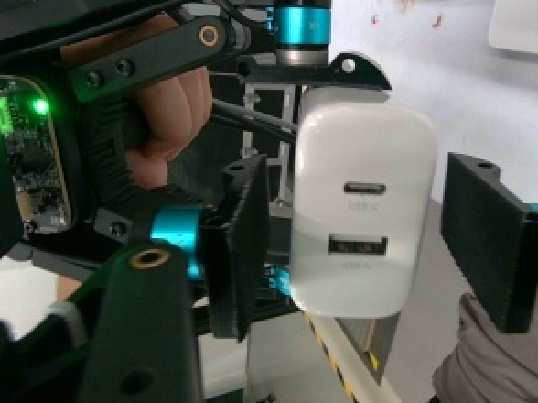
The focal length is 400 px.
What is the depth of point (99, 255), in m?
0.117
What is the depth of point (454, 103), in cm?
32.1
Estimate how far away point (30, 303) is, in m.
2.246
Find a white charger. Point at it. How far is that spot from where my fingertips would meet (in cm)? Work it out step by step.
Where the fingertips would meet: pixel (349, 209), depth ≈ 11.2 cm
White charger: pixel (365, 160), depth ≈ 8.1 cm
Ahead = object depth − fingertip depth = 8.1 − 11.2 = -3.1 cm
Right of the fingertips ≈ 0.1 cm
Down from the fingertips ≈ -1.2 cm
Distance = √(ahead² + right² + down²) = √((-3.1)² + 0.1² + (-1.2)²) = 3.3 cm
